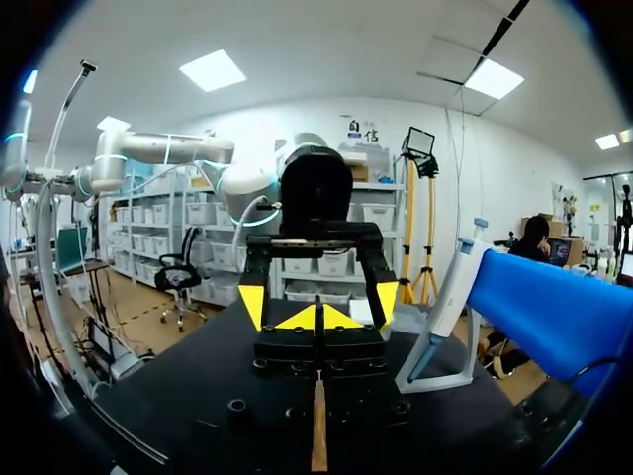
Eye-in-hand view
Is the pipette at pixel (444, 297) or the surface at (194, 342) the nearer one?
The pipette at pixel (444, 297)
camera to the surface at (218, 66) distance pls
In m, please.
Approximately 1.46 metres
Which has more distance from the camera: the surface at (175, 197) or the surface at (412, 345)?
The surface at (175, 197)
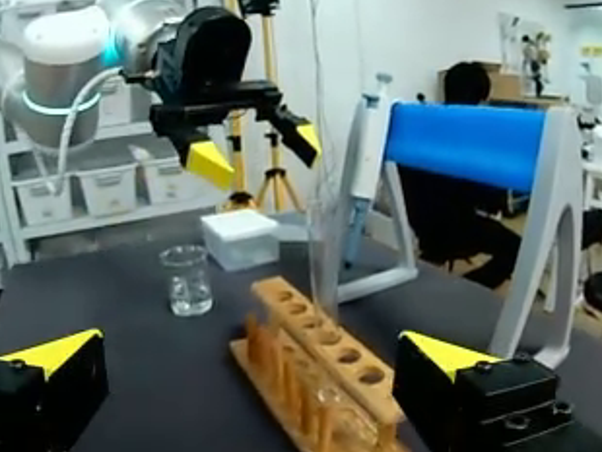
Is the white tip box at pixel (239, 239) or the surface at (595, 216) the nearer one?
The white tip box at pixel (239, 239)
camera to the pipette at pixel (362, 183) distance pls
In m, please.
Approximately 0.46 metres
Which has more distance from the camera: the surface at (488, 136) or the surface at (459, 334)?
The surface at (459, 334)
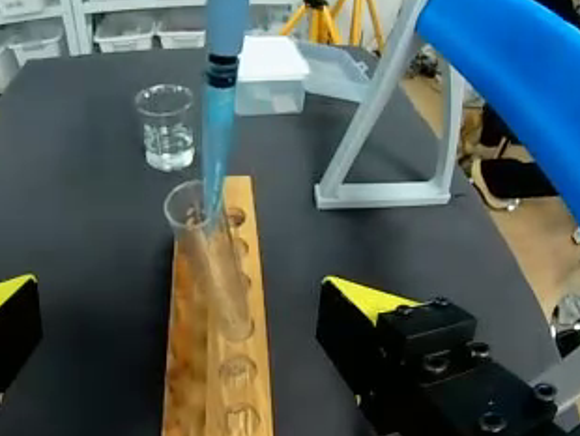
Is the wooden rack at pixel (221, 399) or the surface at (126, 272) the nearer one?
The wooden rack at pixel (221, 399)
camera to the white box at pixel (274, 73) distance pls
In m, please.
Approximately 0.50 metres
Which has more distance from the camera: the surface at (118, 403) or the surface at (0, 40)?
The surface at (0, 40)
